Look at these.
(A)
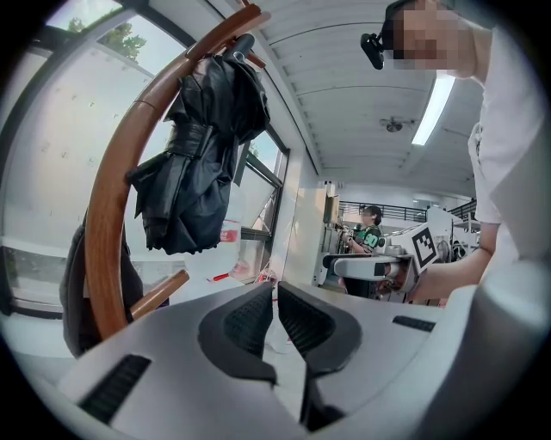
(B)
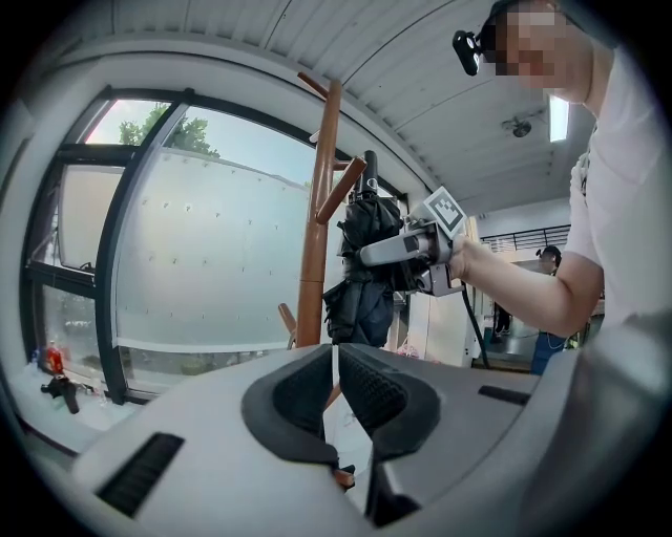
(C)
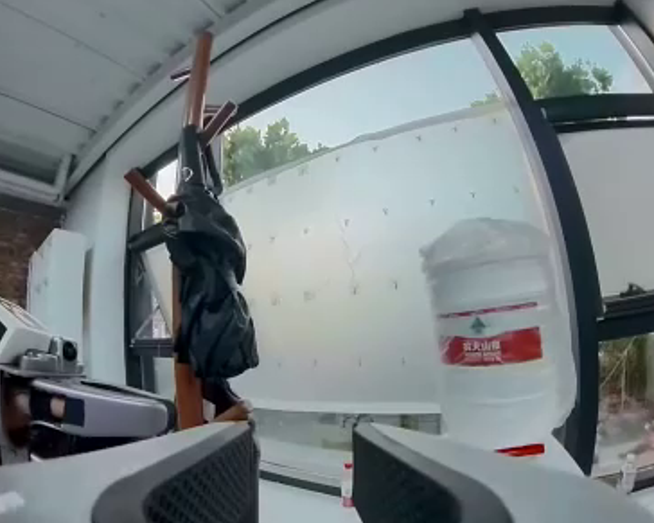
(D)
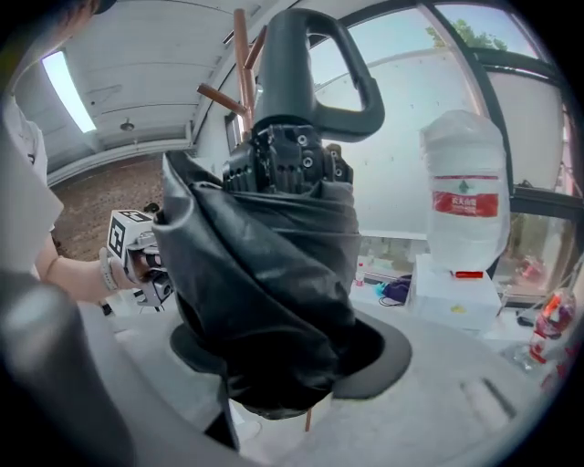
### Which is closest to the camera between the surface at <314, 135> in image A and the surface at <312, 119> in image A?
surface at <312, 119> in image A

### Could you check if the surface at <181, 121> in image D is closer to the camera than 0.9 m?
no

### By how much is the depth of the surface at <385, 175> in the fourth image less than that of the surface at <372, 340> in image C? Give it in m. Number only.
0.32

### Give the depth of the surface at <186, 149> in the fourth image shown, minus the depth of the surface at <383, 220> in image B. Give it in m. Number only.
1.73

